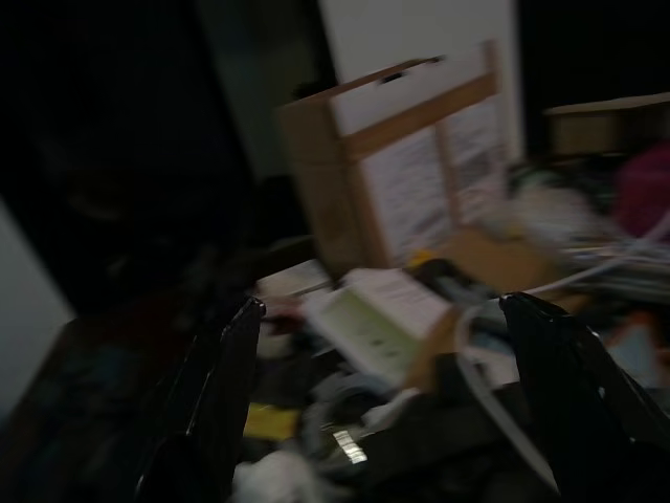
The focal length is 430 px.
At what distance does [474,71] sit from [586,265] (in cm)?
26.5

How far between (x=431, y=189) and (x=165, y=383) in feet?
1.35

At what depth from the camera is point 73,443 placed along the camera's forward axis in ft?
0.91

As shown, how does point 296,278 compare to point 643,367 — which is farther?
point 296,278

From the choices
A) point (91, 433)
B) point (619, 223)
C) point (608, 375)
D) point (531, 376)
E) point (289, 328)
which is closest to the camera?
point (608, 375)

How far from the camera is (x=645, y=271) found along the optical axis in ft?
0.96

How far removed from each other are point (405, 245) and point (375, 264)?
3.8cm

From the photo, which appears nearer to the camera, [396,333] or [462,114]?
[396,333]

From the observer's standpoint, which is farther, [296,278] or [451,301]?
[296,278]

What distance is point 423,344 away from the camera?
0.30 metres

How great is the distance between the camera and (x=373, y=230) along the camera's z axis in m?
0.42

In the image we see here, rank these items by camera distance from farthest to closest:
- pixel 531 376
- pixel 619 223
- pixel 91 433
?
pixel 619 223 > pixel 91 433 > pixel 531 376

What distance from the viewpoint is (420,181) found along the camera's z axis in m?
0.44

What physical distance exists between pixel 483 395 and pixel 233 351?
0.17m

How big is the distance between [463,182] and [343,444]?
338mm

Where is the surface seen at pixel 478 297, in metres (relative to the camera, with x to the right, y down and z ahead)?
(0.113, 0.039, 0.347)

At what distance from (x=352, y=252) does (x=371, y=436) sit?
0.865 feet

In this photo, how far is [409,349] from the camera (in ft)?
0.98

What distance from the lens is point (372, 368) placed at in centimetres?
29.7

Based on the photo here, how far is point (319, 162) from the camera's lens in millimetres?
443

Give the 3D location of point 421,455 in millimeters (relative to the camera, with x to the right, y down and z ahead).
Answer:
(39, 100, 205)

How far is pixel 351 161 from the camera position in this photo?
0.40 metres

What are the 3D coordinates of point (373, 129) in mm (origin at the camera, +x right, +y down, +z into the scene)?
(31, -113, 403)
